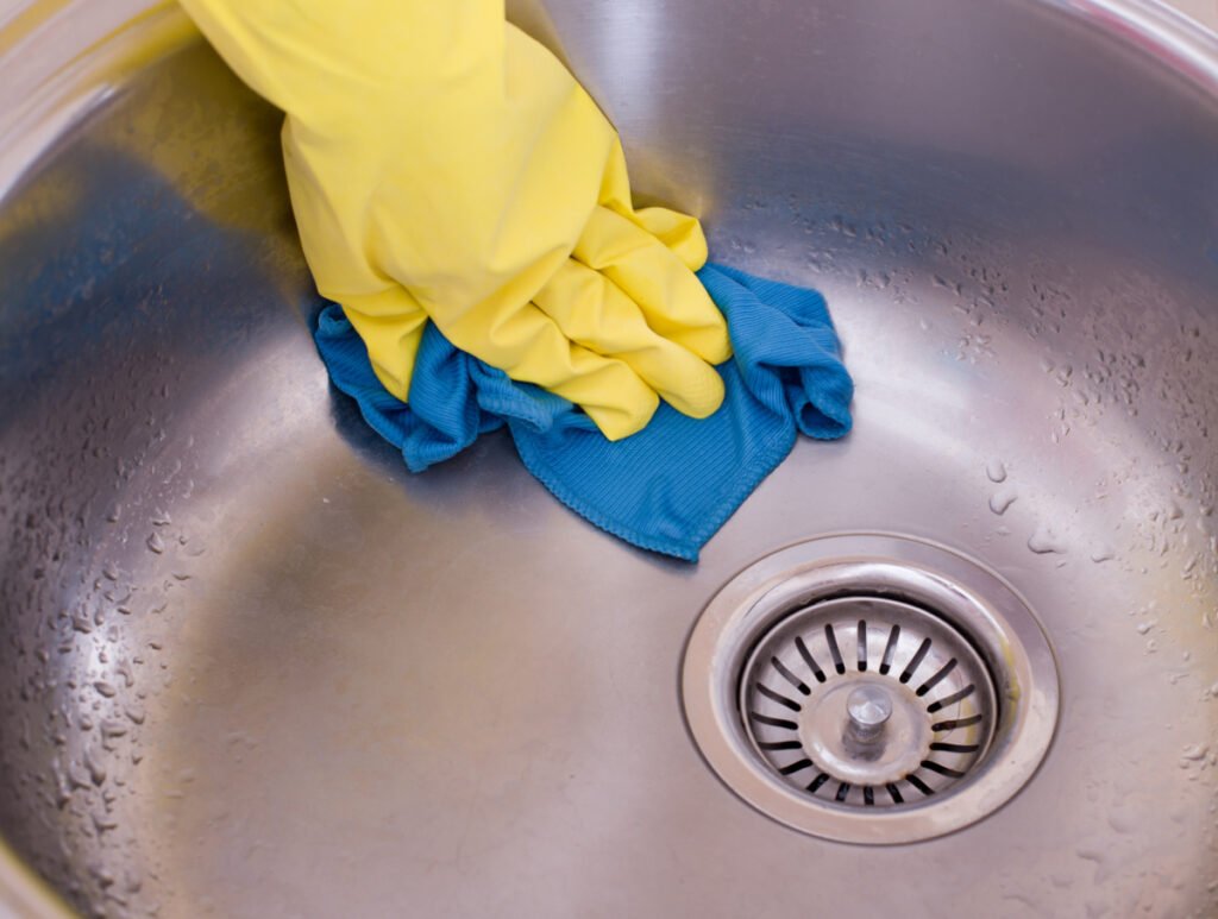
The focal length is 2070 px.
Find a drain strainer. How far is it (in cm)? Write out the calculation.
Pixel: (872, 687)
Edge pixels: (686, 673), (1055, 706)
Span in pixels = √((1055 - 686)² + (706 - 673)²) = 370 px
Actual span ≈ 11.4 cm
Distance from the camera = focal length × actual span / span in pixels = 2070 × 11.4 / 370 = 63.8 cm
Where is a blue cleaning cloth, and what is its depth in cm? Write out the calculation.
Pixel: (641, 465)
Edge pixels: (370, 421), (849, 410)
Span in pixels = √((849 - 370)² + (421 - 410)²) = 479 px
Actual span ≈ 15.6 cm
Distance from the camera = focal length × actual span / span in pixels = 2070 × 15.6 / 479 = 67.4 cm
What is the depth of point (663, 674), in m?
0.634
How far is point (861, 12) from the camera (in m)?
0.664
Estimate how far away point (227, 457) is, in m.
0.670
